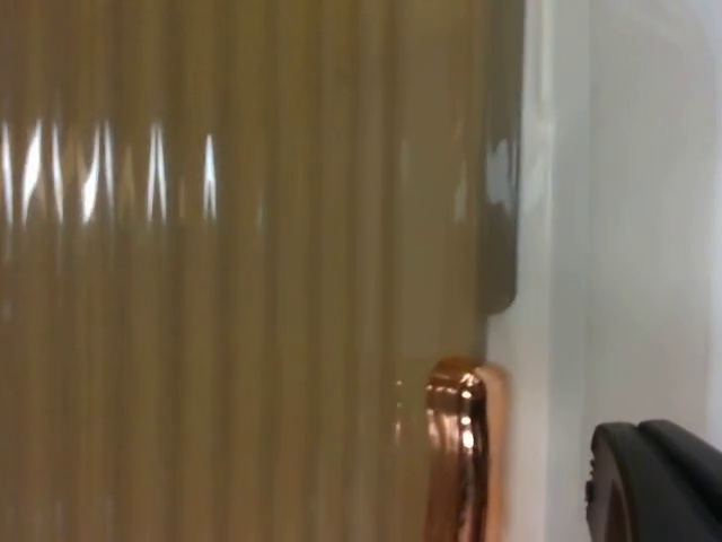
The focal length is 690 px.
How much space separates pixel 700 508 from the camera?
110mm

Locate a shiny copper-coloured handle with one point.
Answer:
(458,452)

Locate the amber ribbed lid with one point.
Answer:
(226, 282)

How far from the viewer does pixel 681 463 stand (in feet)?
0.396

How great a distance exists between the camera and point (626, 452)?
128mm
